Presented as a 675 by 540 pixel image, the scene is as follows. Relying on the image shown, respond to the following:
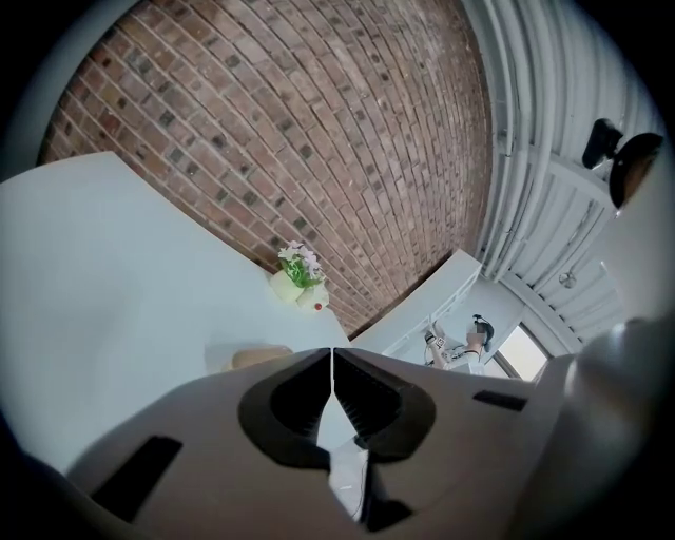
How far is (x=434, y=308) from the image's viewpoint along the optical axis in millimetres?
1095

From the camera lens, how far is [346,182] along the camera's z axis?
0.534 metres

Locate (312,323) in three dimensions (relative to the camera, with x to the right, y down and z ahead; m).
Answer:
(-0.091, 0.208, 0.614)

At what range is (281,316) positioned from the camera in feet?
1.529

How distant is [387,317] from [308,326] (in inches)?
34.77

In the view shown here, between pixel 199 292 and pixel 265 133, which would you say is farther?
pixel 265 133

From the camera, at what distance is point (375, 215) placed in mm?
682

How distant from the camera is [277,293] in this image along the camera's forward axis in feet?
1.717

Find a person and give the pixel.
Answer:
(471,339)

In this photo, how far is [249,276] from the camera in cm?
46.5

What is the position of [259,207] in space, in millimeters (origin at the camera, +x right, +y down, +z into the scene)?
(-241, -205, 461)

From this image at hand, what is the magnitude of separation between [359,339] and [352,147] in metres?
1.308

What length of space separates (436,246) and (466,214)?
0.414 m

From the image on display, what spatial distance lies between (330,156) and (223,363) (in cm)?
61.1

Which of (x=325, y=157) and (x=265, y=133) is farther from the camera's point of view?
(x=325, y=157)

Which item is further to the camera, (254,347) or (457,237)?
(457,237)

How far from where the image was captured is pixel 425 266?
3.956 ft

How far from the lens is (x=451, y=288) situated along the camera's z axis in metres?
1.085
